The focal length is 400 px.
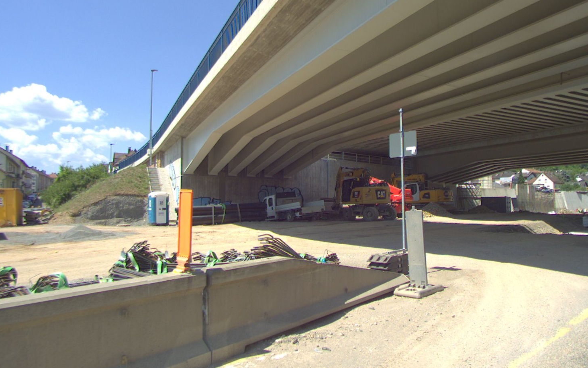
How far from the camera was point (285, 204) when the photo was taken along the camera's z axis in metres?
28.7

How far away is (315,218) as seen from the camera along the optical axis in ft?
104

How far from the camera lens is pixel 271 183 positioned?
36380 mm

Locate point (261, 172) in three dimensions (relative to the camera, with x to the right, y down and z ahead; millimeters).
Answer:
(-2920, -1020, 35813)

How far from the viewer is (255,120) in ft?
77.4

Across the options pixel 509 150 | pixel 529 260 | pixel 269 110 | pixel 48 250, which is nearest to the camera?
pixel 529 260

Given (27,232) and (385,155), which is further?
(385,155)

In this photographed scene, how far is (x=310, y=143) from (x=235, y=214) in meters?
7.17

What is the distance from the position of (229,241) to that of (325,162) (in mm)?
25214

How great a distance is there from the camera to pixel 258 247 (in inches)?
552

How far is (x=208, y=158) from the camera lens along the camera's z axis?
107ft

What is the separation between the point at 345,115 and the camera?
844 inches

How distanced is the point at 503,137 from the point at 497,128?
6341 millimetres

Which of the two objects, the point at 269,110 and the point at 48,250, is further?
the point at 269,110

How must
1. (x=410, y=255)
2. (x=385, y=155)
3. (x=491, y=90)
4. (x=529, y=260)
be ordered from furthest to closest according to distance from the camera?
(x=385, y=155) > (x=491, y=90) > (x=410, y=255) > (x=529, y=260)

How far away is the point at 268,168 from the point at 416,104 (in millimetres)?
19032

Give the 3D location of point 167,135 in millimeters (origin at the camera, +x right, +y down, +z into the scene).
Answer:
(-10193, -3730, 32090)

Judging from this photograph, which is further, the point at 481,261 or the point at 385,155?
the point at 385,155

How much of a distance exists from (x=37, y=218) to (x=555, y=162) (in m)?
50.8

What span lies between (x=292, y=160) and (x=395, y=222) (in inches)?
513

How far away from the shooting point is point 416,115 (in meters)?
22.2

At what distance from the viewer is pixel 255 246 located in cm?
1434

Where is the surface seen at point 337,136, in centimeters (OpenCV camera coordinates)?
(285, -298, 2589)
